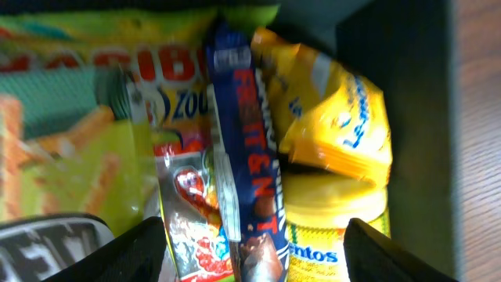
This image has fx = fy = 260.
Q: Align with the lid near (327,199): left or right?
a. right b. left
A: a.
Q: The yellow packet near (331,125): lateral and vertical shift needed to align the TCP?
a. right: 34 millimeters, down: 31 millimeters b. right: 34 millimeters, up: 31 millimeters c. left: 34 millimeters, up: 31 millimeters d. left: 34 millimeters, down: 31 millimeters
A: b.
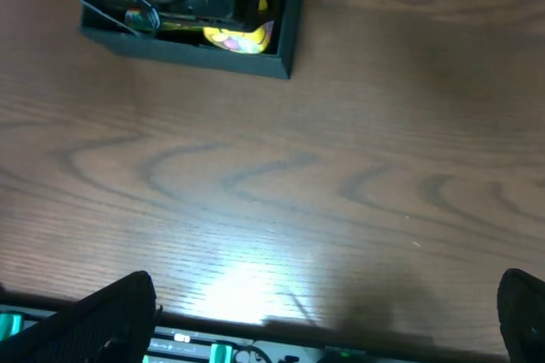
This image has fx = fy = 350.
Q: Align with the box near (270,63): left or right?
a. left b. right
A: a.
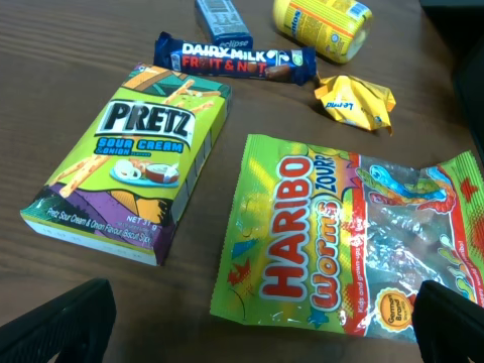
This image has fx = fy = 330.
Q: Align with the Glico pretzel-stick box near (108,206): left or right?
a. left b. right
A: a.
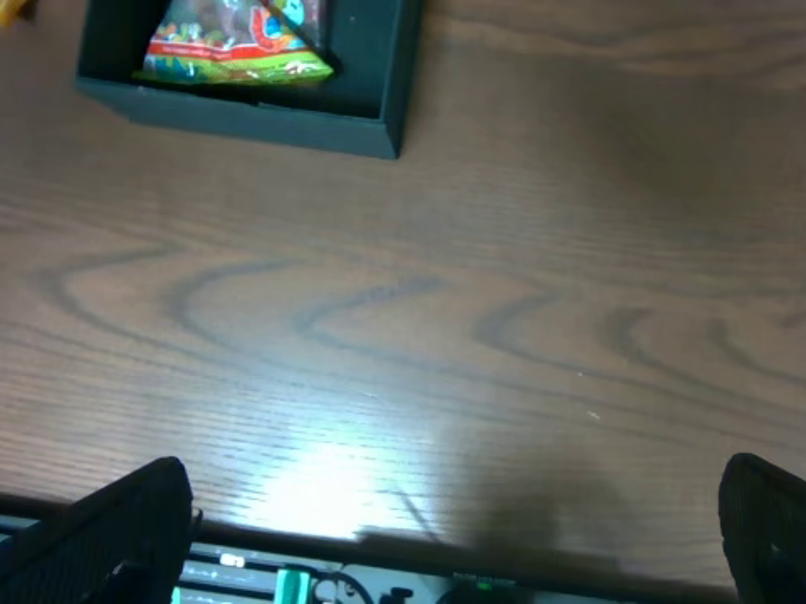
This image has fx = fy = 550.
Q: Align with the box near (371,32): left or right?
a. right b. left
A: b.
